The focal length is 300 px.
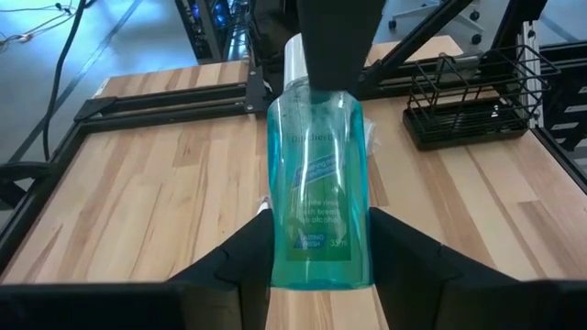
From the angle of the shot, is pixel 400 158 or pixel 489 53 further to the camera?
pixel 489 53

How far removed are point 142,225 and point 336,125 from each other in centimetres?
37.4

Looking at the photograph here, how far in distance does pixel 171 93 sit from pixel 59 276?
346 mm

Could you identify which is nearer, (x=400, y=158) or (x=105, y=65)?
(x=400, y=158)

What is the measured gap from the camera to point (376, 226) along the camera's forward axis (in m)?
0.090

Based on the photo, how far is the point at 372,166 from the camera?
417 millimetres

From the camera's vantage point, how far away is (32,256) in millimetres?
380

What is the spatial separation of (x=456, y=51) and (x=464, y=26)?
219.0 centimetres

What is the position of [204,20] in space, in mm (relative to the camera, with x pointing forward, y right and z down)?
(1609, -492, -802)

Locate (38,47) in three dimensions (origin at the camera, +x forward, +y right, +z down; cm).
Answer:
(290.2, -253.8, -119.1)

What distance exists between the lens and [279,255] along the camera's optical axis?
0.298 ft

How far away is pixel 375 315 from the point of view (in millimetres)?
293

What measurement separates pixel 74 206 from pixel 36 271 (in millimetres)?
96

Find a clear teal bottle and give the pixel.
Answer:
(315, 188)

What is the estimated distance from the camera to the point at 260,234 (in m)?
0.082

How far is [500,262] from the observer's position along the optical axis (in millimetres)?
313

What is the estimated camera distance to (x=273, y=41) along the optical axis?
412 mm

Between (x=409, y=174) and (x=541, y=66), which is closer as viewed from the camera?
(x=409, y=174)
